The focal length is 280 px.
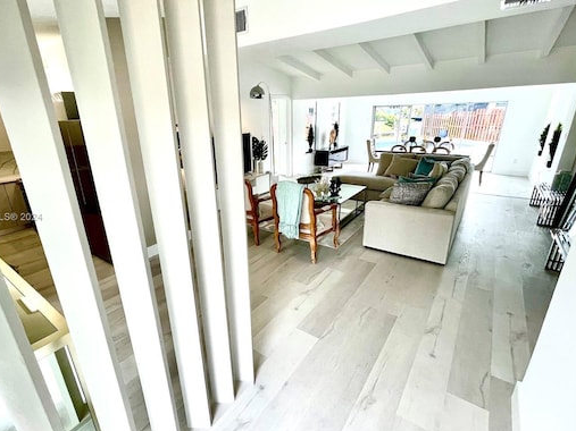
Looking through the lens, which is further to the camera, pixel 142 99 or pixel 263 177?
pixel 263 177

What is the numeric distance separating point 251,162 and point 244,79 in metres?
1.54

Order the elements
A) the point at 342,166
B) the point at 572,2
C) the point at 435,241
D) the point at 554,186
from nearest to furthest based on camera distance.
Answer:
the point at 572,2 < the point at 435,241 < the point at 554,186 < the point at 342,166

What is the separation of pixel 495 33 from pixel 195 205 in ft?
15.8

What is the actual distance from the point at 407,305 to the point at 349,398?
3.57 ft

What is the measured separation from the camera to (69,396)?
1306 millimetres

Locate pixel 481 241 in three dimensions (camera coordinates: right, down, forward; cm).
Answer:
(237, 32, 380)

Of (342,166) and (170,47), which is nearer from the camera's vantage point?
(170,47)

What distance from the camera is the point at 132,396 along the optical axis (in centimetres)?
161

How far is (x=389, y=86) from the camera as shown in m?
6.05

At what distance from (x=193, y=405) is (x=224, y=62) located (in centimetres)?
159

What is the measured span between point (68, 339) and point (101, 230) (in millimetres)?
2022

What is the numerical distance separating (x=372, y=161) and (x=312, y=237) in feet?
18.8

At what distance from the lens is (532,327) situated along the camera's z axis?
2.30 m

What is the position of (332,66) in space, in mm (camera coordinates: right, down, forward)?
(816, -2901, 5669)

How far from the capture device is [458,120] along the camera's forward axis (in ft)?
32.3

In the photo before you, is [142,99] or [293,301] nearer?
[142,99]

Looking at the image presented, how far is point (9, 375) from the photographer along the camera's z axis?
690 millimetres

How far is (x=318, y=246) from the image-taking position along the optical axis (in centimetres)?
357

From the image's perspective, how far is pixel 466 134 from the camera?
384 inches

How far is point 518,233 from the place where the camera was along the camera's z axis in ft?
13.4

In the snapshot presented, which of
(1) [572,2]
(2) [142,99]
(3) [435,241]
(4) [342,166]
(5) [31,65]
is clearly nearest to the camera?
(5) [31,65]

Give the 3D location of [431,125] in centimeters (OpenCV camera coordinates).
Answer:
(472, -303, 1014)
